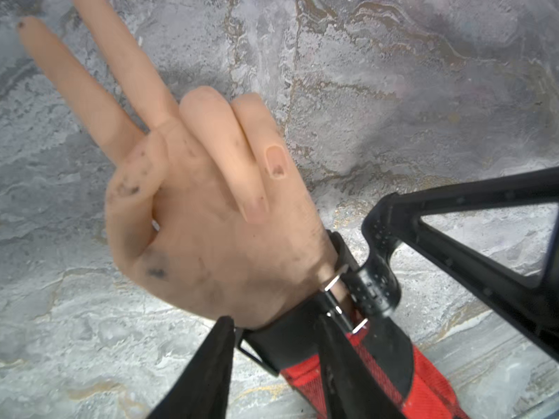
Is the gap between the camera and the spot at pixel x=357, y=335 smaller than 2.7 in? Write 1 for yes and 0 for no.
0
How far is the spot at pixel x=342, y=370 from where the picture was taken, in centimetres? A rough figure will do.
Around 7 cm
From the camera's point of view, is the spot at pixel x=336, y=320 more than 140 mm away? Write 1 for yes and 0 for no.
0
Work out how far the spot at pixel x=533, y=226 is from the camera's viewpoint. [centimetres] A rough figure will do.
Around 19 cm
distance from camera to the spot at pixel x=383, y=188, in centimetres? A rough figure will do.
Around 16 cm
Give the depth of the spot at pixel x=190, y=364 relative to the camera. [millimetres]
Around 72 mm
